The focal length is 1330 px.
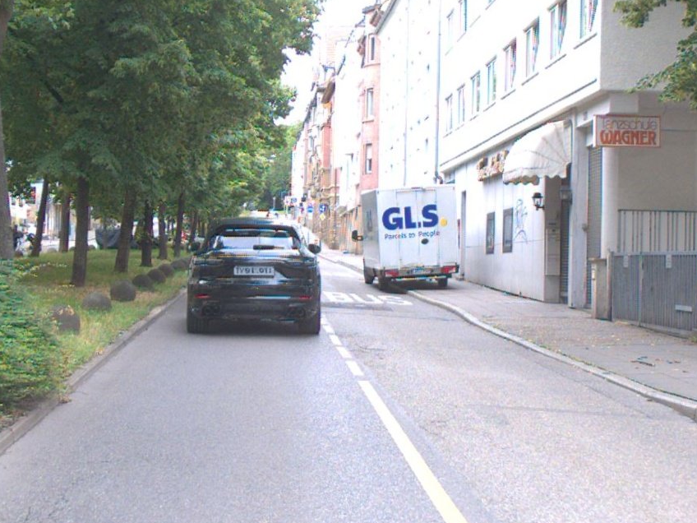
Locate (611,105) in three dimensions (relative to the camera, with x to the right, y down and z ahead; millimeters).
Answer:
(4958, -2814, 25190)

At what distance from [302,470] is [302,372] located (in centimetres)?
623

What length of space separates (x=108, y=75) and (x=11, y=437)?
51.6 ft

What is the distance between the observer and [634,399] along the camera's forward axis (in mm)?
13692

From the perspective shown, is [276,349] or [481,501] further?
[276,349]

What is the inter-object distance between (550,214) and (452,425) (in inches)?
793

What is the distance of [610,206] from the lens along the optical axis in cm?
2602

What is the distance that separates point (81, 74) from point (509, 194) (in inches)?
566

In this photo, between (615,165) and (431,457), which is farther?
(615,165)

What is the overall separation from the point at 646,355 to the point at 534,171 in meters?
9.92

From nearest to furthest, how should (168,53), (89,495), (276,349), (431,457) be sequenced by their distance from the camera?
(89,495) < (431,457) < (276,349) < (168,53)

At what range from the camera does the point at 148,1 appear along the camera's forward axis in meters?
23.9

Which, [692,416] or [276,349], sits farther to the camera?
[276,349]

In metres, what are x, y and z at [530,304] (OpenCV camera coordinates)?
(4.35, 0.98, 32.01)

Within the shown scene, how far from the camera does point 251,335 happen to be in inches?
801

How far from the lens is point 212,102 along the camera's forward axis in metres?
27.0

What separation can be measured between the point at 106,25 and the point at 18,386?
1502 centimetres

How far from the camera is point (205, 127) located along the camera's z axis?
2986 cm

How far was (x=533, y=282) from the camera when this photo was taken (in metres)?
31.9

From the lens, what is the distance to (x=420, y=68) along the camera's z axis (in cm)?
5813

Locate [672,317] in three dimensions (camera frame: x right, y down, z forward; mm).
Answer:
(5348, 866, 22176)

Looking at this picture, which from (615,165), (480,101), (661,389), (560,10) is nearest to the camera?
(661,389)

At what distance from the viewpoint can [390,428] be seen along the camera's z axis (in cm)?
1040
